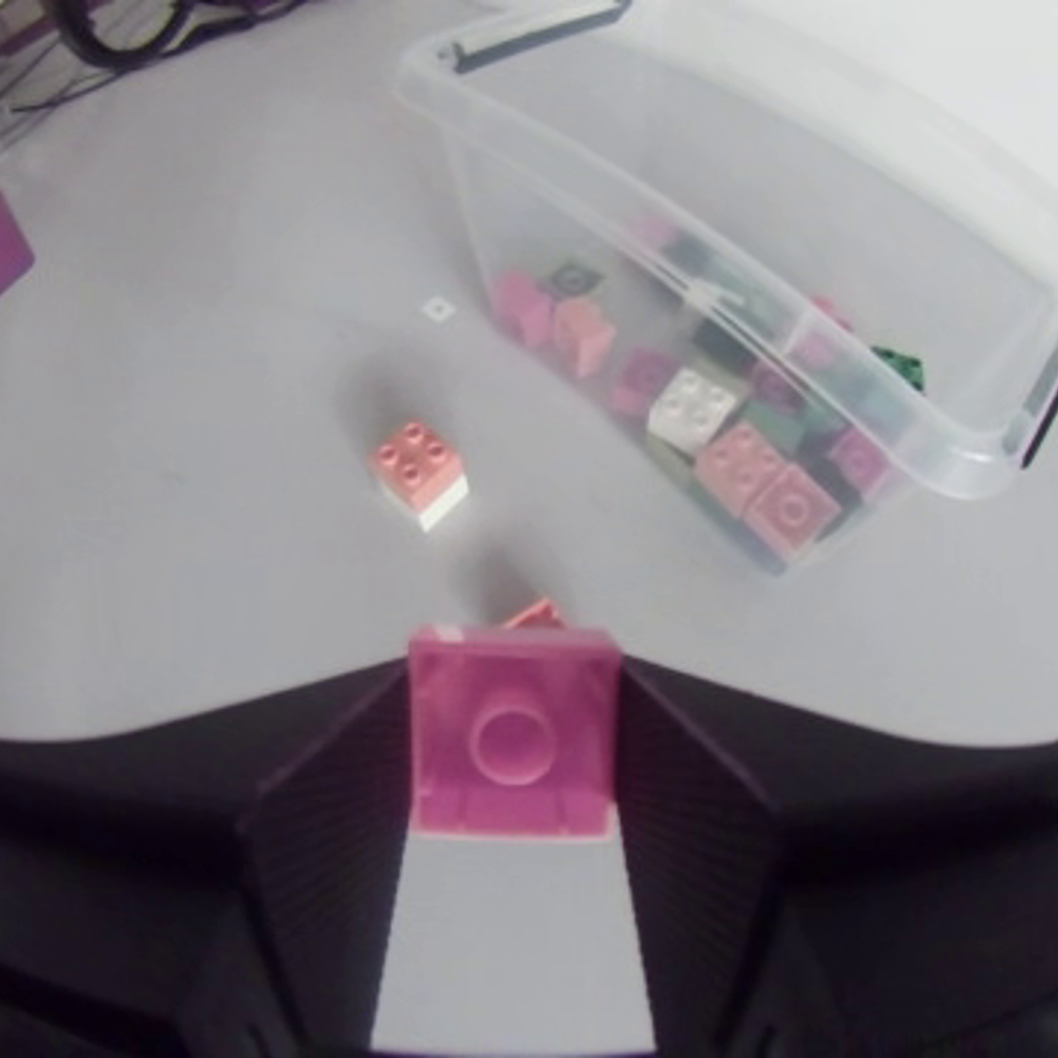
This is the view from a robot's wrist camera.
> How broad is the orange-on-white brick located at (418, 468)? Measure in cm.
4.6 cm
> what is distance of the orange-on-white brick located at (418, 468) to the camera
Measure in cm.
30.6 cm
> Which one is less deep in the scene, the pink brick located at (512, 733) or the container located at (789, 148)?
The pink brick
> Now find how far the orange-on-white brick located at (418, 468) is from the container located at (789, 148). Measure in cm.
25.6 cm
